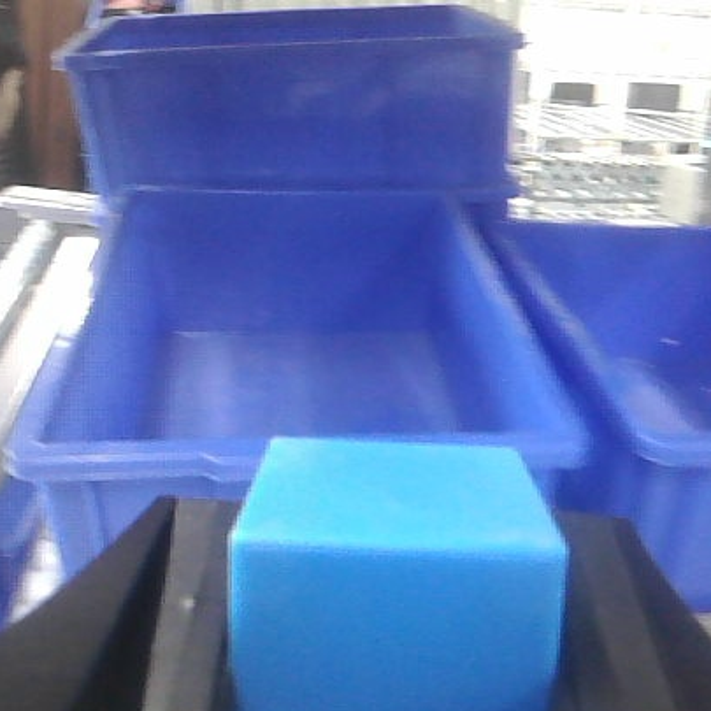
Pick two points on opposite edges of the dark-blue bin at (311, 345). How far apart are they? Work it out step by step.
True size: about 36.4 cm
Endpoints: (30, 393), (518, 310)
Size in pixels = sqrt((518 - 30)^2 + (393 - 310)^2) = 495 px
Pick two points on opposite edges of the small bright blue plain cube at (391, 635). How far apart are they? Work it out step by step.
True size: about 3.5 cm
Endpoints: (231, 633), (559, 638)
Size in pixels = sqrt((559 - 231)^2 + (638 - 633)^2) = 328 px
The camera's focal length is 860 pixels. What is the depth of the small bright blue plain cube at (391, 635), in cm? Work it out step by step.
Depth = focal length * true size / size in pixels = 860 * 3.5 / 328 = 9.2 cm
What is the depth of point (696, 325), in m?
0.999
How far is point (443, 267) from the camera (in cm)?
87.4
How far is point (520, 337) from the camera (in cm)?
65.0
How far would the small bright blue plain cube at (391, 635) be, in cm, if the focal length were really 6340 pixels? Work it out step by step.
Depth = focal length * true size / size in pixels = 6340 * 3.5 / 328 = 67.7 cm
